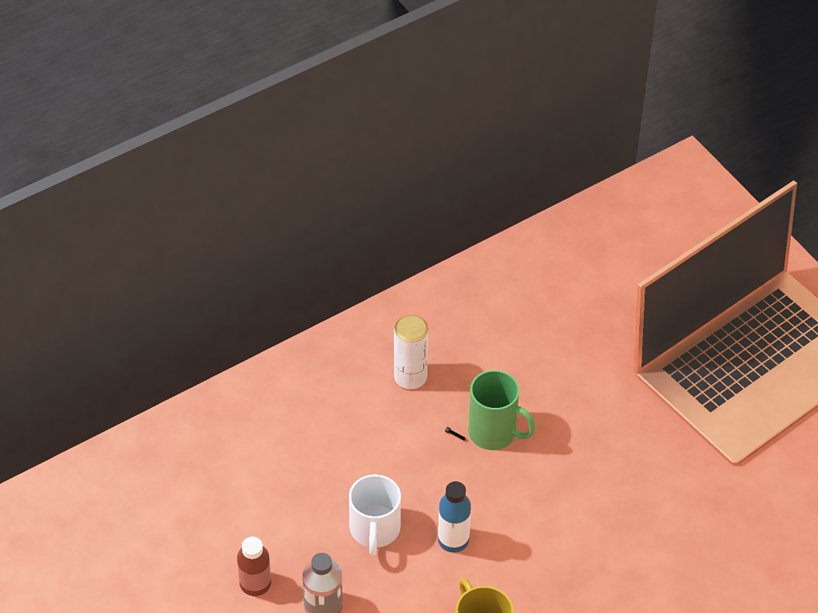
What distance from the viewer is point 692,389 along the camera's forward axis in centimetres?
354.1

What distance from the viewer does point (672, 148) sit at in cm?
387.9

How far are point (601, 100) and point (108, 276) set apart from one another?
988mm

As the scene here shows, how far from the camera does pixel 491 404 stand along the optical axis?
3506 mm

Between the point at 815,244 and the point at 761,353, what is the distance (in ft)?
3.505

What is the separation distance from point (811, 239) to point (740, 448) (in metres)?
1.235

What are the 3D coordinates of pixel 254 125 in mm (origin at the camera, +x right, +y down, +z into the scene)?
(-239, -280, 3429)

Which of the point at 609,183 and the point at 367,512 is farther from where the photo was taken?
the point at 609,183

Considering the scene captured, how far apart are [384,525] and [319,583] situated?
0.160m

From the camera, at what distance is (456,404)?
3.534m

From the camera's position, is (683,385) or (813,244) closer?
(683,385)

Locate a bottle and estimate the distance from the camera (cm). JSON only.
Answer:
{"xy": [454, 518], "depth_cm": 328.8}

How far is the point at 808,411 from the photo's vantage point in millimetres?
3521

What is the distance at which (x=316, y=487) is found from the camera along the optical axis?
3.434m

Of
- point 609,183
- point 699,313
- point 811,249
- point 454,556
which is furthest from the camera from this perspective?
point 811,249

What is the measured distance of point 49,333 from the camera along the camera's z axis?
349.4cm

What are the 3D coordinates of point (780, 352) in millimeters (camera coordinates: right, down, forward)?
(602, 74, 3588)

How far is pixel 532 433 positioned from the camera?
343.8 centimetres
